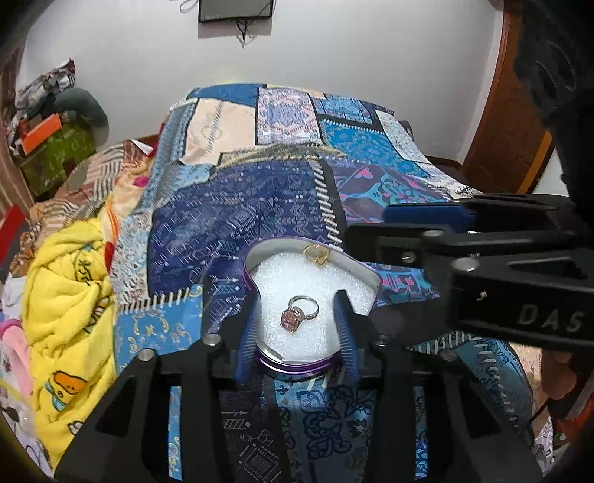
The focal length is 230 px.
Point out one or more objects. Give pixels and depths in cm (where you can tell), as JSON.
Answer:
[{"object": "pink stone", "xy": [289, 320], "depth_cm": 13.5}, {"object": "yellow blanket", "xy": [71, 297]}, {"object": "gold ring", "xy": [316, 255]}, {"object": "purple heart-shaped box", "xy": [366, 277], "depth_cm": 16.1}]

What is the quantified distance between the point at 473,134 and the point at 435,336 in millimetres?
2282

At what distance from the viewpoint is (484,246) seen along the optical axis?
50mm

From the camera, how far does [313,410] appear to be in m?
0.113

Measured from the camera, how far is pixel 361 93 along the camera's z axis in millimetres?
1259

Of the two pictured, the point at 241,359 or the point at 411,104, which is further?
the point at 411,104

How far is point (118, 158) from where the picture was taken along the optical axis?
632 mm

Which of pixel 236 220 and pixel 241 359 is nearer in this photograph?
pixel 241 359

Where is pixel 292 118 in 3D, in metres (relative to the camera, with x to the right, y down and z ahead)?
(-0.015, -0.330, 0.564)

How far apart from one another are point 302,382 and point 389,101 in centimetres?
173.1

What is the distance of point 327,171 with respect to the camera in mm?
277

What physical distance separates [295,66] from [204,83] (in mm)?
547

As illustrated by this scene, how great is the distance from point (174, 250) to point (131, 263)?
0.071 m

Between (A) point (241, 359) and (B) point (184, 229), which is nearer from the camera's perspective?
(A) point (241, 359)

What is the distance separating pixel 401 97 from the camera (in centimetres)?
130.0

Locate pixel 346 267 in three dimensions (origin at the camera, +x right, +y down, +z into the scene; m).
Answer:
(0.037, 0.021, 0.169)

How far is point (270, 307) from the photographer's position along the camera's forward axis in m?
0.149

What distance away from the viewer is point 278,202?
240 mm
